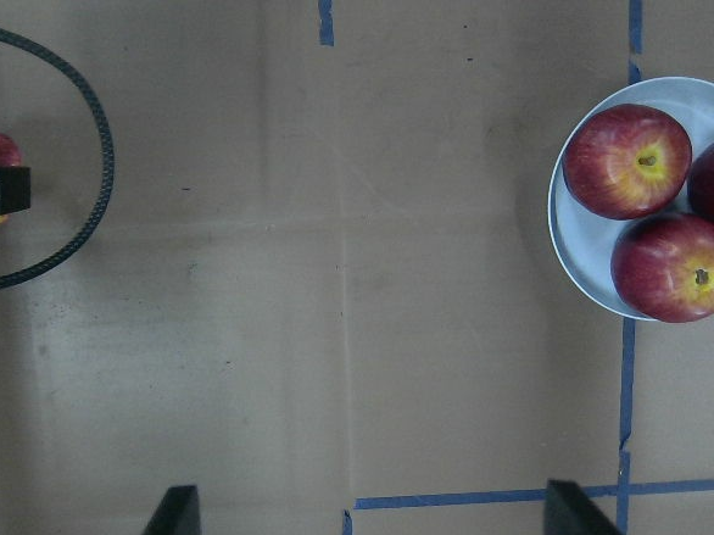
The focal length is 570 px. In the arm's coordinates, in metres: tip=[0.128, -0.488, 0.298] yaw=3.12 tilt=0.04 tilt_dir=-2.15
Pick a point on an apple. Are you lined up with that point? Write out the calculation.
Apple: pixel (629, 157)
Going straight down, the gripper lands at: (337, 338)
Error right in the image ≈ 0.192 m
Error up in the image ≈ 0.126 m
Image right, in the arm's axes = (cos(yaw), sin(yaw)) = (cos(3.12), sin(3.12)) = (-1.000, 0.022)
Image up, in the arm's axes = (-sin(yaw), cos(yaw)) = (-0.022, -1.000)
Move = error right × image right + error up × image up = 0.192 × (-1.000, 0.022) + 0.126 × (-0.022, -1.000) = (-0.195, -0.122) m
New position = tip + move = (0.128, -0.488) + (-0.195, -0.122) = (-0.067, -0.610) m
Length of the move = √((-0.195)² + (-0.122)²) = 0.230 m
Lined up (within 0.02 m)? 0.230 ≥ 0.02, so no
